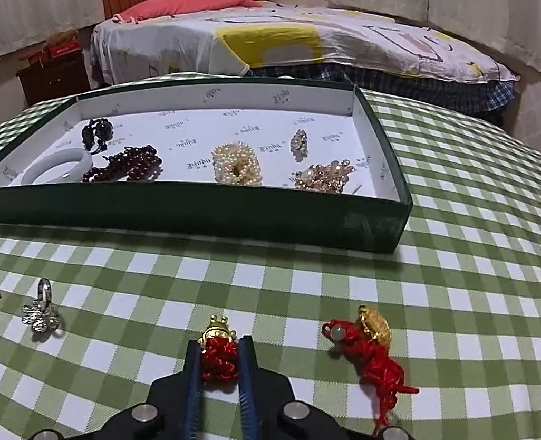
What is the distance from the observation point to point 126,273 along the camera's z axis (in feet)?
0.51

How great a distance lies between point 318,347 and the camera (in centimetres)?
12.7

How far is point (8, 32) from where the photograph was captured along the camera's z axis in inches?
54.51

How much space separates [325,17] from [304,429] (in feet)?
3.91

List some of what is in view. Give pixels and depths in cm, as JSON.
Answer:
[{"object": "green tray", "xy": [176, 218], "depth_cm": 17.2}]

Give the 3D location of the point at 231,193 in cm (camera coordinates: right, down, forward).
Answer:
(-1.9, -1.3, 15.6)

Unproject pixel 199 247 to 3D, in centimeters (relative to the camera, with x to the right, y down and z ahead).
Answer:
(-3.8, 1.5, 17.1)

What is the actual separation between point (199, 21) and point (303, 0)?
76.03 inches

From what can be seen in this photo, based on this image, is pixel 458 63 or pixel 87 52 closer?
pixel 458 63

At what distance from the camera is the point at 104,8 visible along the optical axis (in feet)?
5.77

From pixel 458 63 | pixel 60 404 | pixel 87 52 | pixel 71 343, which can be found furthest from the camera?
pixel 87 52

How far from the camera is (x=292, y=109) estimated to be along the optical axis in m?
0.33

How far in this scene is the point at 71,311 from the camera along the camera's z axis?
13.4 cm

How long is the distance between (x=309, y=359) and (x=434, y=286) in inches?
3.23

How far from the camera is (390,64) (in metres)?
0.71

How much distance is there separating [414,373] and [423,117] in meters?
0.32

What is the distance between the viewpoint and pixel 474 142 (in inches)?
12.68

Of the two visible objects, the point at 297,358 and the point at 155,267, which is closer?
the point at 297,358
